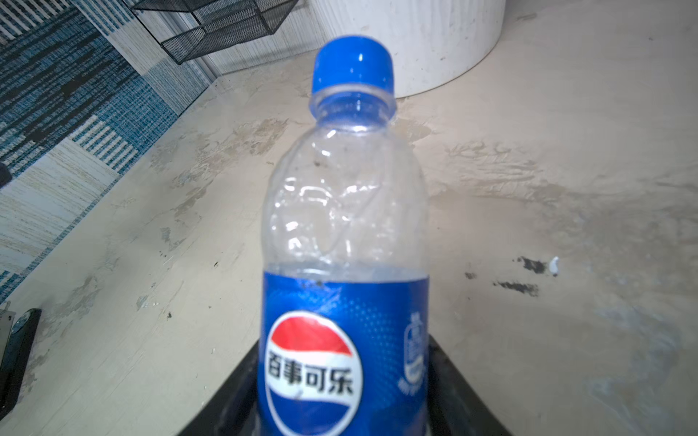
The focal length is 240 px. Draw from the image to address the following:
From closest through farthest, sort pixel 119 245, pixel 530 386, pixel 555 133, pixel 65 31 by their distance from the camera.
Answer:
pixel 530 386 → pixel 555 133 → pixel 119 245 → pixel 65 31

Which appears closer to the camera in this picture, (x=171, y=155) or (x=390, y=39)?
(x=390, y=39)

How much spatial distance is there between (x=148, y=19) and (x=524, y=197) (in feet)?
2.814

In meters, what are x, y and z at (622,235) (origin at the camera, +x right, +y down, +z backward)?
(0.173, 0.012, -0.153)

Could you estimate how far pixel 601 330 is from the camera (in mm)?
133

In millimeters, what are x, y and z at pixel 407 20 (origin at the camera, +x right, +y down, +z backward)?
(62, -182, -245)

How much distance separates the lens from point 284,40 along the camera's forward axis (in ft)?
1.860

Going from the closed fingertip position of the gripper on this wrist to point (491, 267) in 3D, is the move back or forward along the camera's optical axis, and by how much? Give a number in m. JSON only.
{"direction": "forward", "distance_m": 0.076}

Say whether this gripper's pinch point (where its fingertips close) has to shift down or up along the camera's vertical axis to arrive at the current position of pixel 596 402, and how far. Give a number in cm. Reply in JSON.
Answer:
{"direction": "down", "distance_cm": 3.6}

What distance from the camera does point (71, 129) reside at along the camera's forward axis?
1.721 feet

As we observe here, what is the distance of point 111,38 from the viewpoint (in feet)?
1.834

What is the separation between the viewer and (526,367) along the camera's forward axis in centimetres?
13.6

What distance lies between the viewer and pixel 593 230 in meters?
0.160

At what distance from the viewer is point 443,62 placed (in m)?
0.278

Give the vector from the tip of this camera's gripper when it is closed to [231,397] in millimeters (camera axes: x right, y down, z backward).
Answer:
(-26, -10, 36)

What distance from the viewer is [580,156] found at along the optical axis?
0.623 feet

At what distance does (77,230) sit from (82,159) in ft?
0.549

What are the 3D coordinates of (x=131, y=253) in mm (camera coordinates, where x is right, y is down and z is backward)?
(-310, 52, -356)

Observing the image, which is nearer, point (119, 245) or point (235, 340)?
point (235, 340)

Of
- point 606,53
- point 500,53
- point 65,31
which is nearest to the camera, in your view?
point 606,53

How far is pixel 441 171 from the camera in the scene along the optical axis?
0.755ft

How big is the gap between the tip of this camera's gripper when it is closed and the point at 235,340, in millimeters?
161

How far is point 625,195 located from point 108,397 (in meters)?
0.451

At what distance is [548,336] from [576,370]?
0.017 metres

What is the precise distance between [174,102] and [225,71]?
0.163 m

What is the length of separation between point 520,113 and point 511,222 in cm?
11.6

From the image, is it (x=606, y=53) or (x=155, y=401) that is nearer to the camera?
(x=155, y=401)
